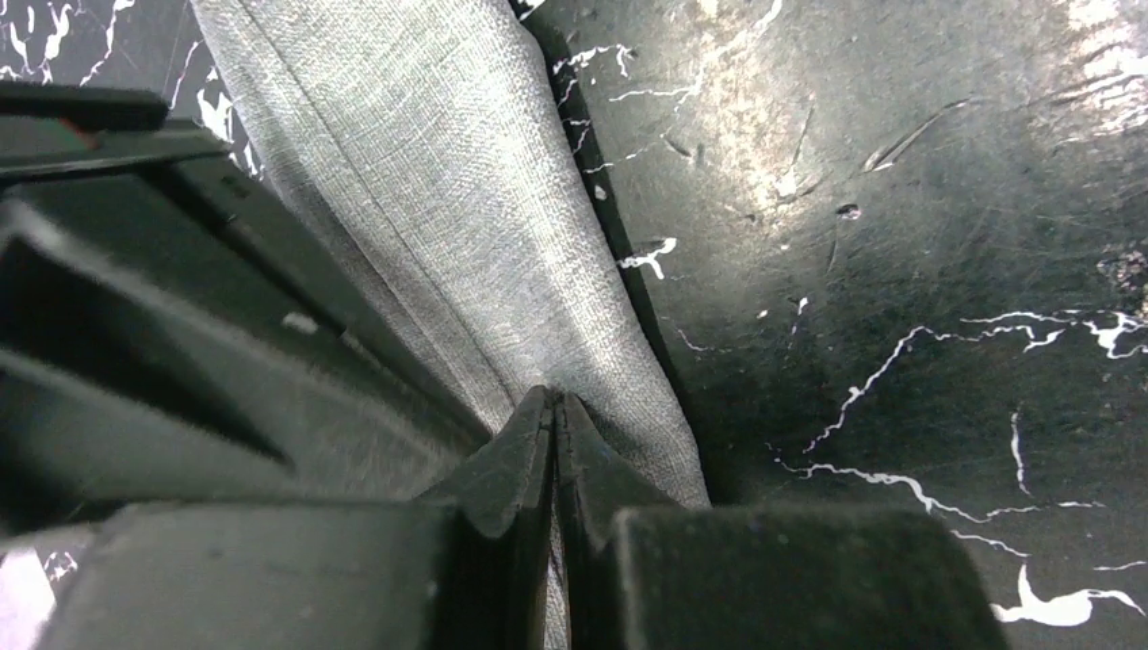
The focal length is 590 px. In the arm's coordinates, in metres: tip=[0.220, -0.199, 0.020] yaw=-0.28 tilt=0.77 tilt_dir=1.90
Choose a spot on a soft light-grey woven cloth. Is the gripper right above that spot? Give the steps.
Soft light-grey woven cloth: at (393, 98)
Spot straight below the gripper: (573, 387)
Gap right in the image ≈ -0.047 m
Gap up in the image ≈ 0.074 m
Image right, in the arm's axes = (cos(yaw), sin(yaw)) = (cos(-0.28), sin(-0.28)) = (0.961, -0.276)
Image up, in the arm's axes = (-sin(yaw), cos(yaw)) = (0.276, 0.961)
Move = gap right × image right + gap up × image up = -0.047 × (0.961, -0.276) + 0.074 × (0.276, 0.961) = (-0.025, 0.084) m
Target = tip + move = (0.220, -0.199) + (-0.025, 0.084) = (0.195, -0.115) m
Length of the move = √((-0.025)² + 0.084²) = 0.088 m
Lined up (within 0.02 m)? 0.088 ≥ 0.02, so no
